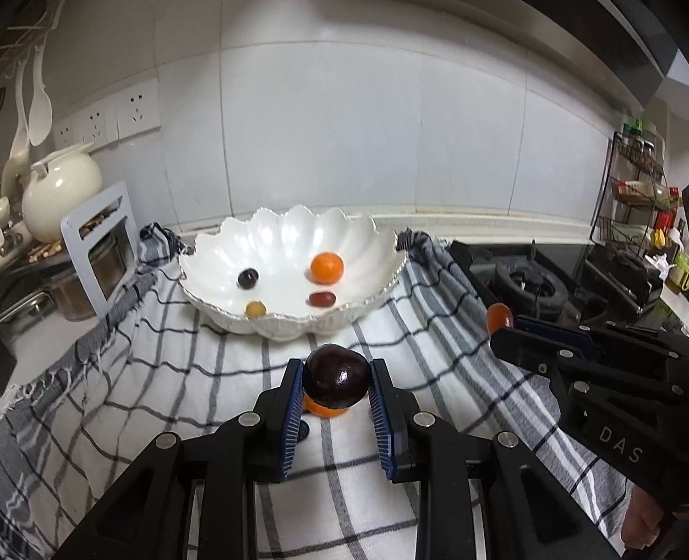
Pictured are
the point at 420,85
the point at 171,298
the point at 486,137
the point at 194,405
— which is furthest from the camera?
the point at 486,137

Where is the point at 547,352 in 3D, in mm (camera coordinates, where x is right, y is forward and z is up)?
(95, 104, -32)

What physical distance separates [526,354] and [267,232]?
1.310 feet

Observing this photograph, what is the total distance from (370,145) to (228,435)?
46.7 cm

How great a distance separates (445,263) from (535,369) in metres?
0.27

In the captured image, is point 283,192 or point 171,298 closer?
point 171,298

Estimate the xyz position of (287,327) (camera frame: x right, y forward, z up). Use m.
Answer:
(-0.049, 0.240, -0.041)

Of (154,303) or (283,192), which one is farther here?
(283,192)

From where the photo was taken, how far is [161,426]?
19.0 cm

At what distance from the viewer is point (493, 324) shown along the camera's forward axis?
14.3 cm

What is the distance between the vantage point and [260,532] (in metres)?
0.13

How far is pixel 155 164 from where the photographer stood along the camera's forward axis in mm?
367

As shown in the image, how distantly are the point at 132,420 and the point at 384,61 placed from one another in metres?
0.58

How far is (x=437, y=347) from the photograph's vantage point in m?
0.29

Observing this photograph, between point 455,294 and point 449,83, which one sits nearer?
point 455,294

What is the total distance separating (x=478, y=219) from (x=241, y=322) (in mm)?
513

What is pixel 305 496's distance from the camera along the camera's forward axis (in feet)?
0.52

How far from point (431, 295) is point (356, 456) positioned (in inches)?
9.00

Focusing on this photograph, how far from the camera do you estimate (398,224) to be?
51.6cm

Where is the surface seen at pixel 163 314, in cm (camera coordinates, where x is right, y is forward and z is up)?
(-24.4, 32.3, -4.3)

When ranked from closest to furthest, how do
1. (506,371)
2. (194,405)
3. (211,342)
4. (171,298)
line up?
(194,405), (506,371), (211,342), (171,298)

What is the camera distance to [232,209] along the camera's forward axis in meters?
0.45

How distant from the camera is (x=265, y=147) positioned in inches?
15.99
